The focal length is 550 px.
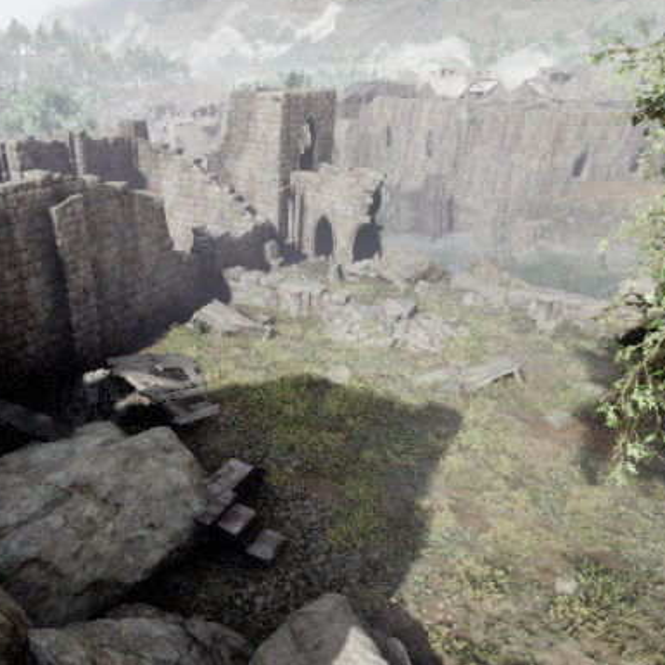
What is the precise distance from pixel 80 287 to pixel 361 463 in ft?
39.3

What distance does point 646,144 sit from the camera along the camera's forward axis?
58.2 metres

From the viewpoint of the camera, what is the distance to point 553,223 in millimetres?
51854

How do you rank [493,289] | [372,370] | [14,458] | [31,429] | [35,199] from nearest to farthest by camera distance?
[14,458], [31,429], [35,199], [372,370], [493,289]

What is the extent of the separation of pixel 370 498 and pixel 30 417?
399 inches

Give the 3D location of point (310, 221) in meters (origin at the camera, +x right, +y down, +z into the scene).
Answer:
(-1.62, -7.12, 36.17)

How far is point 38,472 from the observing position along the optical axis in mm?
12617

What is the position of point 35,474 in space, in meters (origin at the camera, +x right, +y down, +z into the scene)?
(-7.30, 3.49, 12.57)

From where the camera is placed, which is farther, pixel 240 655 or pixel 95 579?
pixel 95 579

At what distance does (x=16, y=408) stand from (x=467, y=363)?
15657 millimetres

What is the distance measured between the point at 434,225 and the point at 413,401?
138 ft

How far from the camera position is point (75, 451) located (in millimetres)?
13236

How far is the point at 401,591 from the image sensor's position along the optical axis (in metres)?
11.9

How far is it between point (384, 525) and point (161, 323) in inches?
614

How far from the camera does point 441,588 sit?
1206 centimetres

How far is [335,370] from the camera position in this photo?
20.7m

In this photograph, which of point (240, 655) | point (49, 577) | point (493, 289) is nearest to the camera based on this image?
point (240, 655)

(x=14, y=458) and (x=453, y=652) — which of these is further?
(x=14, y=458)

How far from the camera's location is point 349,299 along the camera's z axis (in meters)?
26.1

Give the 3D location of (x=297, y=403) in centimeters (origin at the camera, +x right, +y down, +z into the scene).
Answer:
(-124, 242, 1872)

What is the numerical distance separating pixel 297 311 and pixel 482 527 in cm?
1454

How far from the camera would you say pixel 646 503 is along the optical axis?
14.9 metres

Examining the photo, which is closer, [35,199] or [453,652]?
[453,652]
